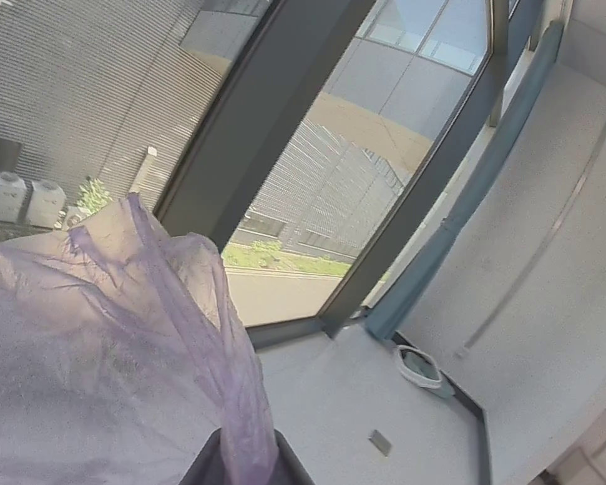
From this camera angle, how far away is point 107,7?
36.9cm

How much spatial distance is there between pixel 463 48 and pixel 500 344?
2140mm

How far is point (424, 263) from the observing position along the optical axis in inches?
93.83

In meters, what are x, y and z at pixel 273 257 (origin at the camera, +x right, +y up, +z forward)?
(-0.105, -0.054, 1.177)

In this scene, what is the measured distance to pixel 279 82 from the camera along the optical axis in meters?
0.544

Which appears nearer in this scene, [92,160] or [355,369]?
[92,160]

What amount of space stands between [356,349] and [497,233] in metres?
1.493

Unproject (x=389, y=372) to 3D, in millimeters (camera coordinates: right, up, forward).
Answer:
(599, -857, 2088)

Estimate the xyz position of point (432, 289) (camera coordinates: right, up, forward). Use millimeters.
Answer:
(1084, -374, 2668)

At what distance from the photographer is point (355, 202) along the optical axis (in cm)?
143.3

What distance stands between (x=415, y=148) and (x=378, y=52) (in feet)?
2.379

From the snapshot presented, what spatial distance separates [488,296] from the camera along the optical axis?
2.487 meters

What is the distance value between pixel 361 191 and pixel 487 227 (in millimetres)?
1672

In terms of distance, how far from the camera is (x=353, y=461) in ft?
3.490

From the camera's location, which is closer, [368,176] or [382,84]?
[382,84]

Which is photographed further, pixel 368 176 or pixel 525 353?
pixel 525 353

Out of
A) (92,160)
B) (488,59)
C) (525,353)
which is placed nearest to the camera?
(92,160)

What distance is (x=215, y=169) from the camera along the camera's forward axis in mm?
585

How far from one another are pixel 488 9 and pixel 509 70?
1.429 feet

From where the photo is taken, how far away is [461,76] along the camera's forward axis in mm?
1599

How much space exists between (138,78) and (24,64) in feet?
0.625

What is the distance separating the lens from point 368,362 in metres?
2.002

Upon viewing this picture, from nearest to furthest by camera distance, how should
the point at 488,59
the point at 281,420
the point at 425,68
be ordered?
the point at 281,420 → the point at 425,68 → the point at 488,59
